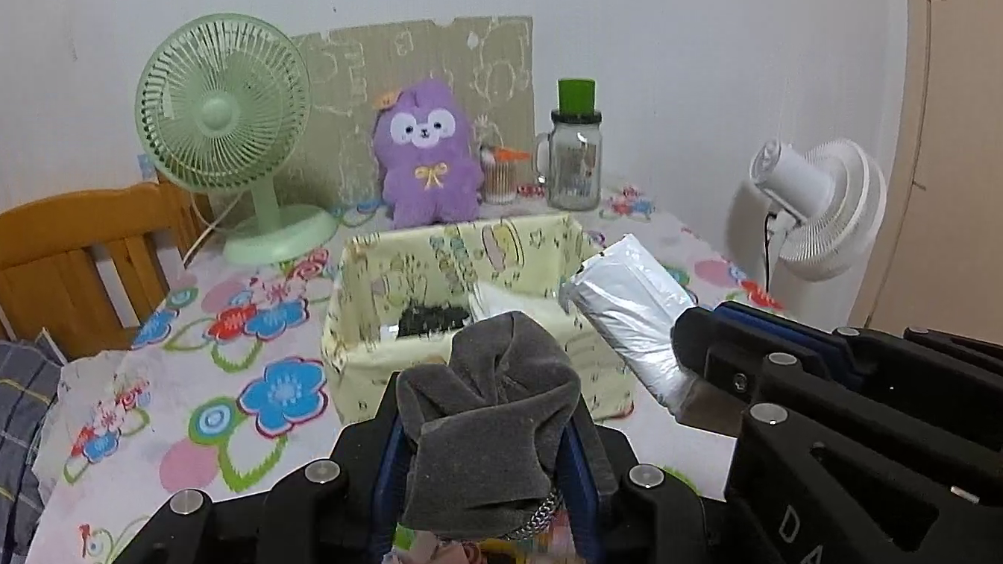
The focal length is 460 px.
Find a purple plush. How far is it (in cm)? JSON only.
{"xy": [430, 158], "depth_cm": 59.8}
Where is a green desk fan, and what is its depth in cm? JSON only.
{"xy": [224, 127], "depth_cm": 42.7}
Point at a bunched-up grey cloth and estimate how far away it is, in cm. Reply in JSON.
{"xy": [491, 418], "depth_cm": 9.2}
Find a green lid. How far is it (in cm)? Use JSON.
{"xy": [577, 97], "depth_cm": 58.0}
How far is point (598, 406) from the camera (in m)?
0.296
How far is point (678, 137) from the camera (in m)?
0.774
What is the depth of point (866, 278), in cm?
100.8
